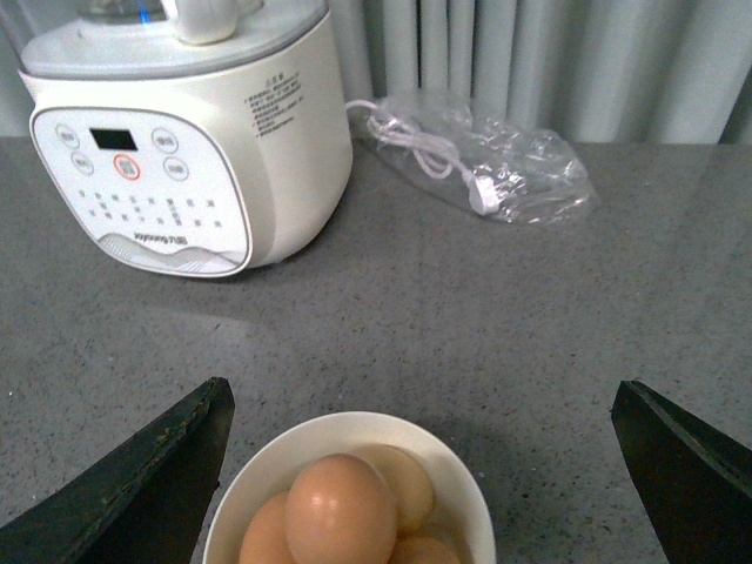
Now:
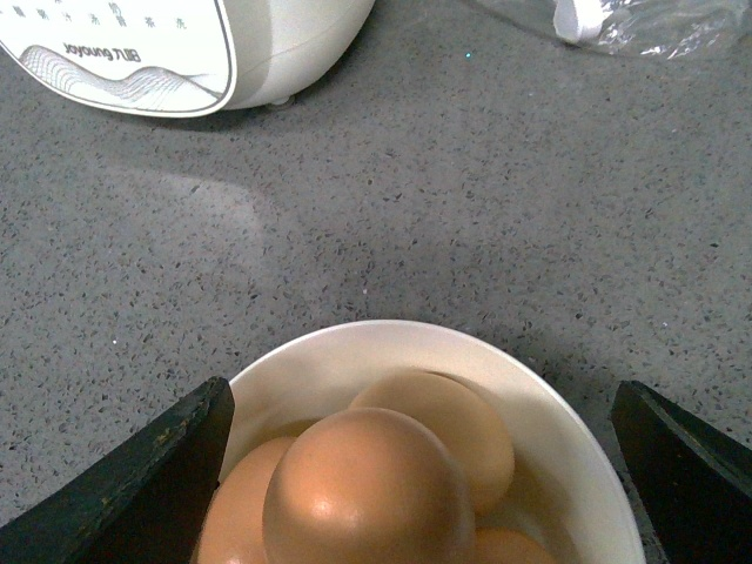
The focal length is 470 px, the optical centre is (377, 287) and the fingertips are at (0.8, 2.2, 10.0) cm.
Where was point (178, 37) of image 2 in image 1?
[215, 230]
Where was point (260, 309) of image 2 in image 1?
[267, 412]
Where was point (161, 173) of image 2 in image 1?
[192, 315]
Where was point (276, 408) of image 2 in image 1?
[281, 473]
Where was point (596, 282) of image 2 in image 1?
[495, 383]
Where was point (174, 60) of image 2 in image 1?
[210, 243]
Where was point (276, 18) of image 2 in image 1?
[279, 214]
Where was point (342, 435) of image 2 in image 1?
[323, 467]
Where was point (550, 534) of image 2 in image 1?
[457, 542]
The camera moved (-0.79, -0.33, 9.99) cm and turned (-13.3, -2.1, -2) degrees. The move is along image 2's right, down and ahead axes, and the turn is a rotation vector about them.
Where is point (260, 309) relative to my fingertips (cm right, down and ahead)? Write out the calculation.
In image 1: (267, 412)
Lens distortion: small
Corrected for the turn = (267, 412) rotated by (13.3, 2.1, 2) degrees = (286, 296)
Shift in x = 286 − 260 = 26 px
Pixels from centre = 286 − 377 = -91 px
Depth = (focal length × move right − pixels from centre × move ahead) / shift = (470 × (-0.79) − (-91) × 9.99) / 26 = (-371.3 − (-909.09)) / 26 = 537.79 / 26 = 20.7 cm
Right of the camera = (x − centre x) × depth / focal length = (260 − 377) × 20.7 / 470 = -5.2 cm
Down from the camera = (y − centre y) × depth / focal length = (309 − 287) × 20.7 / 470 = 1.0 cm
From the fingertips = (right, down, depth) − fingertips = (-5.2, 1.0, 20.7) − (0.8, 2.2, 10.0) = (-6.0, -1.2, 10.7) cm
Is that point where the fingertips would close? no
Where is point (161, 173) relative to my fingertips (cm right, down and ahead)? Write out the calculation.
In image 1: (192, 315)
Lens distortion: small
Corrected for the turn = (192, 315) rotated by (13.3, 2.1, 2) degrees = (210, 199)
Shift in x = 210 − 161 = 49 px
Pixels from centre = 210 − 377 = -167 px
Depth = (focal length × move right − pixels from centre × move ahead) / shift = (470 × (-0.79) − (-167) × 9.99) / 49 = (-371.3 − (-1668.33)) / 49 = 1297.03 / 49 = 26.5 cm
Right of the camera = (x − centre x) × depth / focal length = (161 − 377) × 26.5 / 470 = -12.2 cm
Down from the camera = (y − centre y) × depth / focal length = (173 − 287) × 26.5 / 470 = -6.4 cm
From the fingertips = (right, down, depth) − fingertips = (-12.2, -6.4, 26.5) − (0.8, 2.2, 10.0) = (-13.0, -8.6, 16.5) cm
Is that point where the fingertips would close? no
